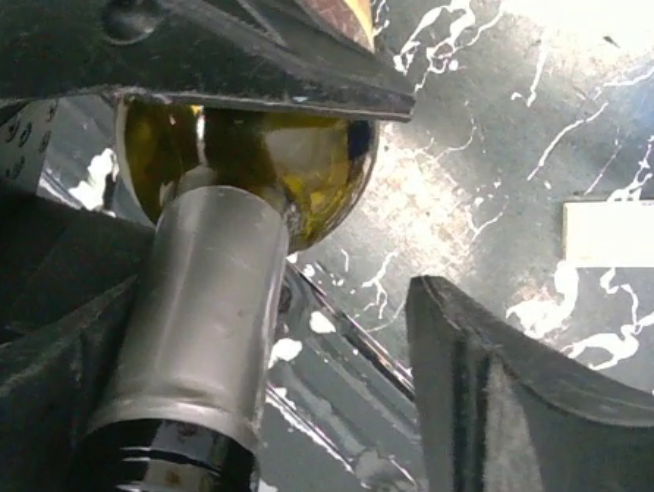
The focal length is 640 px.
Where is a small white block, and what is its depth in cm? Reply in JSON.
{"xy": [621, 235], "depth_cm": 32.0}
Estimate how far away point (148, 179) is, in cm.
15.1
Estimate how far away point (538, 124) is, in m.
0.328
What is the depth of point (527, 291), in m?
0.352
